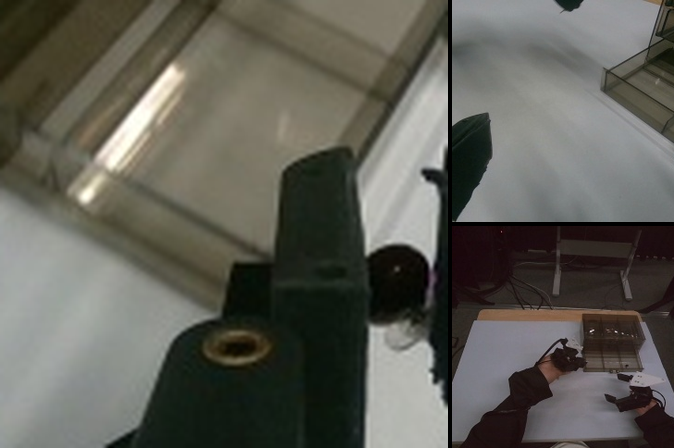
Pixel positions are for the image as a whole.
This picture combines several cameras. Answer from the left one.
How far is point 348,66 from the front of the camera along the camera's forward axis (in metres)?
0.237

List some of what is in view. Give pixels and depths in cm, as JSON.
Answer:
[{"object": "small dark bead", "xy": [393, 284], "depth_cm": 9.6}, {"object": "open drawer", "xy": [276, 69], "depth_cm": 23.6}]

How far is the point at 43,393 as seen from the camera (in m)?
0.194

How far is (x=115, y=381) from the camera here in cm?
19.5

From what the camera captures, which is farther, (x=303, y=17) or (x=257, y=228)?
(x=303, y=17)

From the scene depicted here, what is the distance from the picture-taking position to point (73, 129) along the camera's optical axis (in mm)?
227

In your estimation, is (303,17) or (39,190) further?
(303,17)

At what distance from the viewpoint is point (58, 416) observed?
192 millimetres

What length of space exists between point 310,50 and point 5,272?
0.105m

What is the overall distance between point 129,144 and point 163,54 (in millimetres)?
32

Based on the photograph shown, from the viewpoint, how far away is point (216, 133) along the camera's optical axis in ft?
0.741

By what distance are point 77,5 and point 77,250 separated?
0.079m

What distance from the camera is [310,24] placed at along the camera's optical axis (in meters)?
0.244

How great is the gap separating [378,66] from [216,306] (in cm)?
8.8

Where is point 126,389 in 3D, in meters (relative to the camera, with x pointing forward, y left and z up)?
(0.195, 0.022, -0.038)

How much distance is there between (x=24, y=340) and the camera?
0.200 meters

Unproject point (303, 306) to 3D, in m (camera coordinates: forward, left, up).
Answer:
(0.079, -0.008, -0.008)
